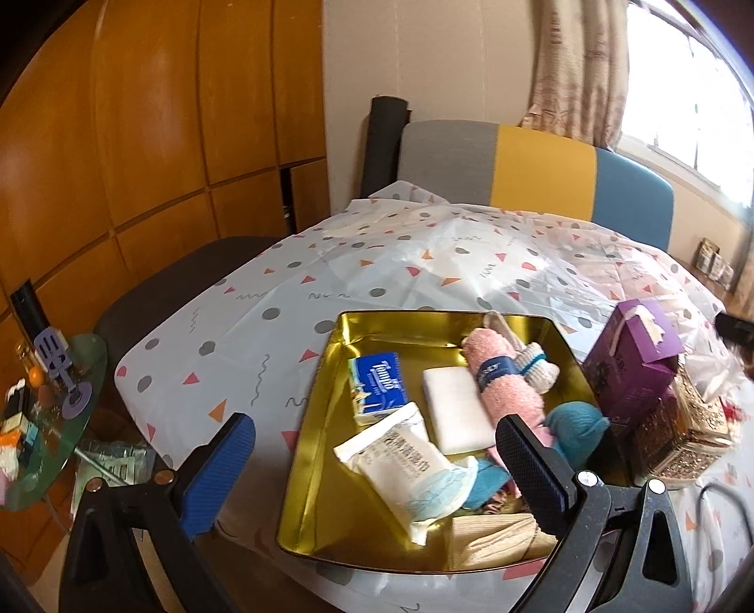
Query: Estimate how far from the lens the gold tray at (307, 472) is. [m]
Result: 0.225
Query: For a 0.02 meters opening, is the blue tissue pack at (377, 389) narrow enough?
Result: No.
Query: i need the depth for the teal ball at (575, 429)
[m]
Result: 0.189
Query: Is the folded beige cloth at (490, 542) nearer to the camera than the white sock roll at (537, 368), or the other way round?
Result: folded beige cloth
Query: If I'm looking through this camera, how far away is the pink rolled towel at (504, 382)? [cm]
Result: 25.1
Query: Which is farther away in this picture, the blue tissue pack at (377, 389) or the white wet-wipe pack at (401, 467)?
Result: blue tissue pack
